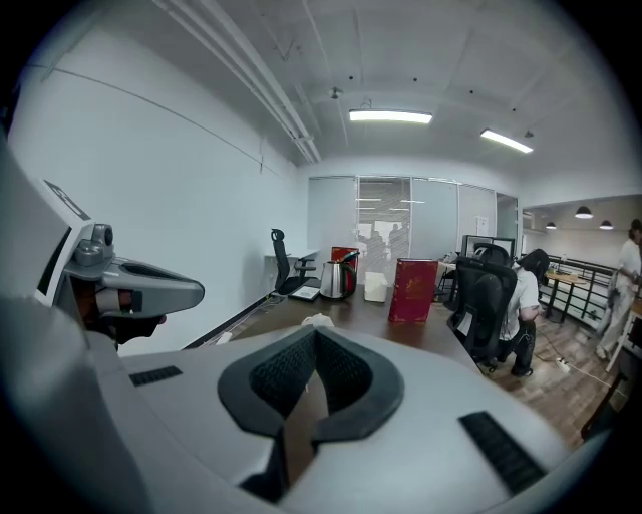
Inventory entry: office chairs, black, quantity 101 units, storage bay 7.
**Question:** How long would a straight line from the kettle at (335,280) to the point at (291,246) be? Round it. Reply in plain English.
**Answer:** The Euclidean distance from the kettle at (335,280) to the point at (291,246) measures 2.5 m.

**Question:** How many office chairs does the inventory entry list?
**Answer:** The entry lists 101 units of office chairs.

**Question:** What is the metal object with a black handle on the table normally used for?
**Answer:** Boiling water

**Question:** Tell me: the point at (216,268) or the kettle at (335,280), which is nearer the camera? Reply in plain English.
**Answer:** Comparing the point at (216,268) and the kettle at (335,280), the smaller distance from the camera belongs to the kettle at (335,280).

**Question:** The point at (402,190) vs the point at (260,217): how much deeper into the scene is the first? Round it. Reply in plain English.
**Answer:** The depth offset of the point at (402,190) relative to the point at (260,217) is 0.6 m.

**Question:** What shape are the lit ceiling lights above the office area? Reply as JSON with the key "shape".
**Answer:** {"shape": "long rectangle"}

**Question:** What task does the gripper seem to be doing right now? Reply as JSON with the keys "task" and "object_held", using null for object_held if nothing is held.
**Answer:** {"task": "no clear task; the gripper is facing a table with objects on it", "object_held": null}

